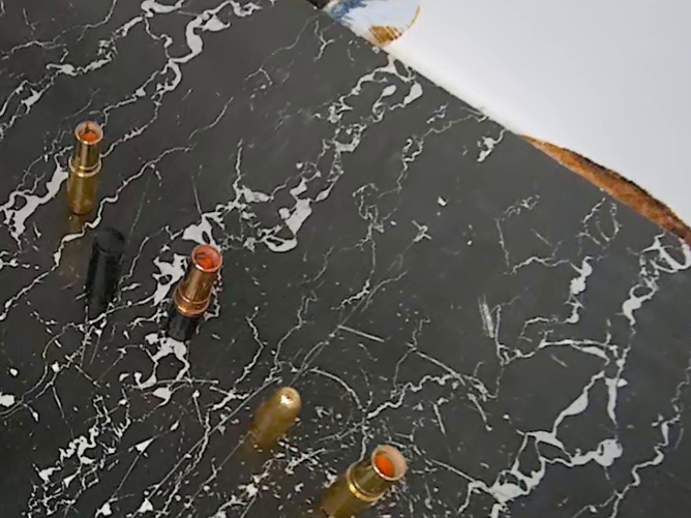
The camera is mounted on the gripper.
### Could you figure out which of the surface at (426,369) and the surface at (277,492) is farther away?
the surface at (426,369)

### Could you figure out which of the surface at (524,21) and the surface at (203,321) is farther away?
the surface at (524,21)

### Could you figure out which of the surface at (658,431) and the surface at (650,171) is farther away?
the surface at (650,171)

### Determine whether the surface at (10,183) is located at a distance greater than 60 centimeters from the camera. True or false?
false

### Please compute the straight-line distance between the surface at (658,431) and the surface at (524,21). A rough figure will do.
28 centimeters

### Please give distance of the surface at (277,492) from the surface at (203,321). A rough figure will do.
11 centimeters

